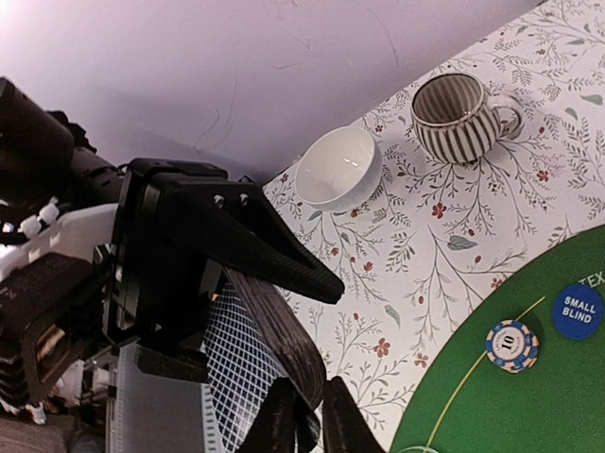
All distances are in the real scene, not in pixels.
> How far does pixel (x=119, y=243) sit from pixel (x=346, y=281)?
Best guess: 28.9 centimetres.
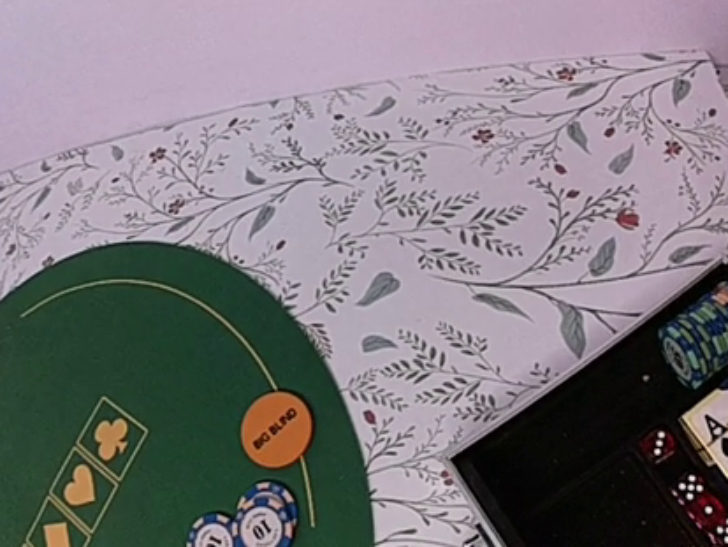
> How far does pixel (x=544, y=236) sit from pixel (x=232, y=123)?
Best guess: 29.6 centimetres.
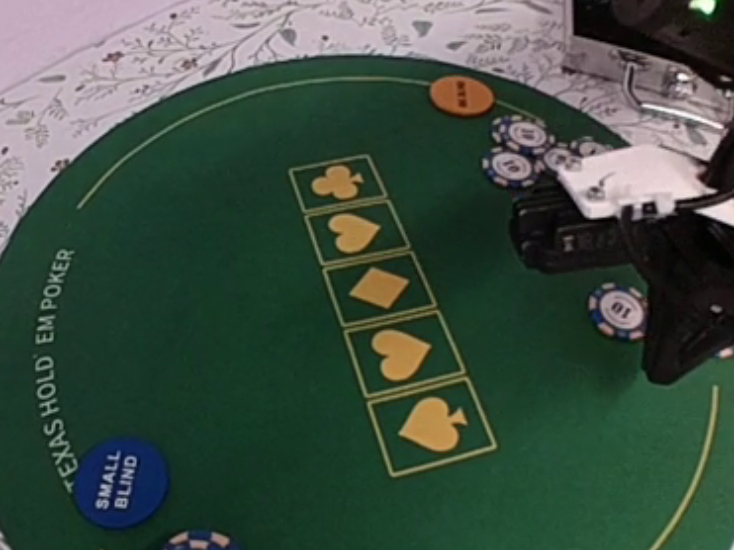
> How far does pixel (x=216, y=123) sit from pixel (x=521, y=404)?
Best guess: 29.4 centimetres.
